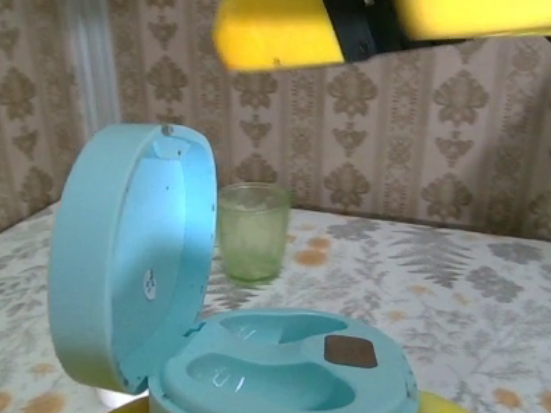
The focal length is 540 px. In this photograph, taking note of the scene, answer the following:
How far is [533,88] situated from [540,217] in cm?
17.2

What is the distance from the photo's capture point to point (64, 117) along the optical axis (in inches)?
32.24

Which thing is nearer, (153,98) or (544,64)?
(544,64)

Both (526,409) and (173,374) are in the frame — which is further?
(526,409)

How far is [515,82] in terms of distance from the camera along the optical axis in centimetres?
66.9

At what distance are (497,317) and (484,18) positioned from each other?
45.5 cm

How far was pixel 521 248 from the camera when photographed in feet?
2.146

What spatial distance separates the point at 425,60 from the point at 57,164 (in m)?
0.544

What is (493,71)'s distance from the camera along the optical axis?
0.672 m

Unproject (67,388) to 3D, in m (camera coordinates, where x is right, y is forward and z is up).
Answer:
(-0.168, 0.431, -0.147)

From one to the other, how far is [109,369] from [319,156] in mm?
732

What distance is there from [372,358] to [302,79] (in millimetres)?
702

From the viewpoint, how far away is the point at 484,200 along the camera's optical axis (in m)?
0.733

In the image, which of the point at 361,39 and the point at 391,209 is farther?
the point at 391,209

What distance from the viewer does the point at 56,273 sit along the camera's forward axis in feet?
0.219

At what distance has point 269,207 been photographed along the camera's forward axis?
0.595 meters

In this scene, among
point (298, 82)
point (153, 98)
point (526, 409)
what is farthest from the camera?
point (153, 98)

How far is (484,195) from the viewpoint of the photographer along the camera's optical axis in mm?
731

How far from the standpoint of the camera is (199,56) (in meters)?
0.794

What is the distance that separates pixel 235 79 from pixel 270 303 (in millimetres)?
375

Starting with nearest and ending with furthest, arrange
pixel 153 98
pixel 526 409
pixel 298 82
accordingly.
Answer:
pixel 526 409 < pixel 298 82 < pixel 153 98

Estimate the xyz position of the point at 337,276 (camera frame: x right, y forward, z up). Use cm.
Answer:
(6.8, 59.6, -7.7)

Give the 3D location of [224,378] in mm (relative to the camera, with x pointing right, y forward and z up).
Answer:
(-7, 78, -25)
